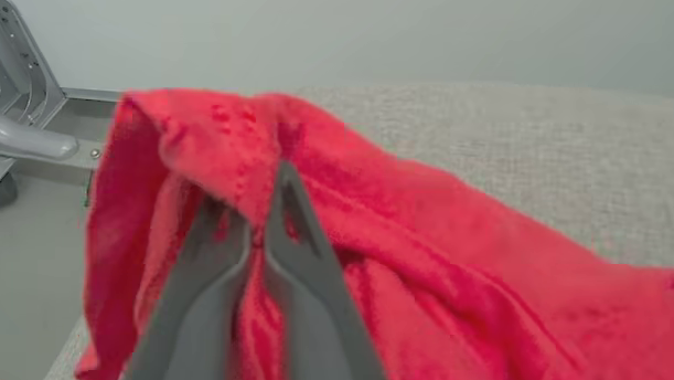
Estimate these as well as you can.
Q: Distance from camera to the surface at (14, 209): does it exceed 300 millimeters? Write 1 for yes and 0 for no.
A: 1
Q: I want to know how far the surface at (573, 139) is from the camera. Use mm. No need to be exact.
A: 272
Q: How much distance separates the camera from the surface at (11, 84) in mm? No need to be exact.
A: 751
